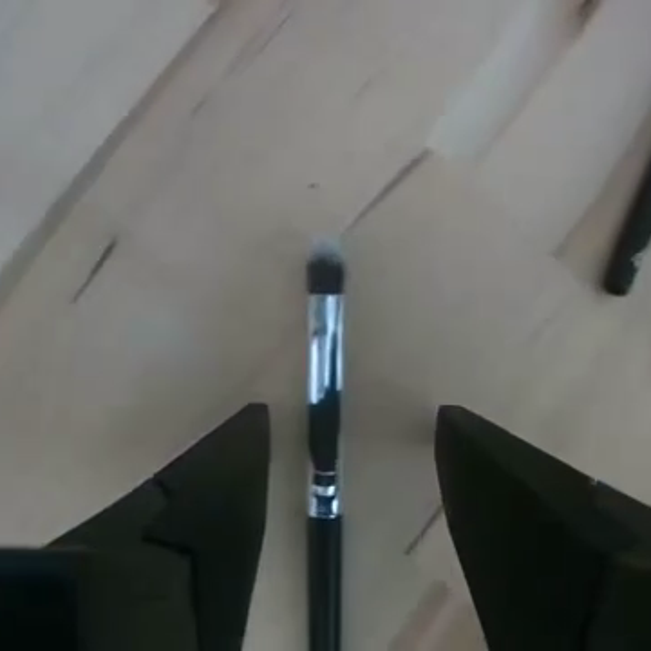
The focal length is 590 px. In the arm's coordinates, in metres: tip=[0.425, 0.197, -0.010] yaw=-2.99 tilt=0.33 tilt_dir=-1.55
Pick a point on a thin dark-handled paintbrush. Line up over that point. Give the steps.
Thin dark-handled paintbrush: at (324, 387)
Going straight down, the gripper lands at: (363, 433)
Gap right in the picture: about -0.008 m
Gap up in the picture: about 0.008 m
Picture right, in the arm's axes = (cos(yaw), sin(yaw)) = (cos(-2.99), sin(-2.99)) = (-0.989, -0.151)
Picture up, in the arm's axes = (-sin(yaw), cos(yaw)) = (0.151, -0.989)
Move = gap right * picture right + gap up * picture up = -0.008 * (-0.989, -0.151) + 0.008 * (0.151, -0.989) = (0.009, -0.007) m
Target = tip + move = (0.425, 0.197) + (0.009, -0.007) = (0.434, 0.190) m
Distance to move = sqrt(0.009^2 + (-0.007)^2) = 0.011 m
Lined up before moving (within 0.02 m)? 0.011 < 0.02, so yes
